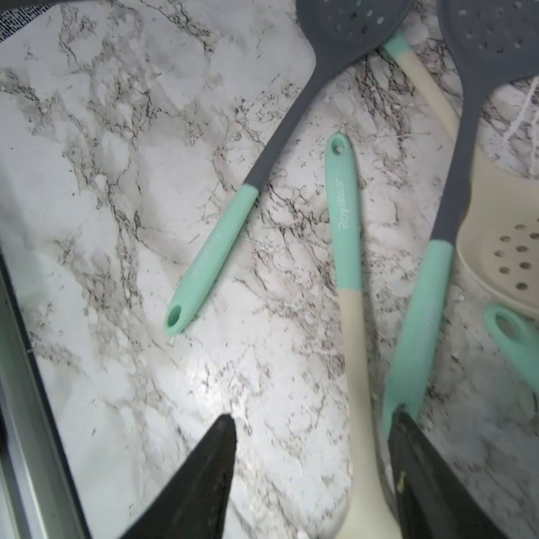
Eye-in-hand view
Input: How far off are the gripper fingertips from the cream skimmer seen at [353, 327]? Answer in a sentence.
Output: The Euclidean distance from the gripper fingertips to the cream skimmer seen at [353, 327] is 9.3 cm.
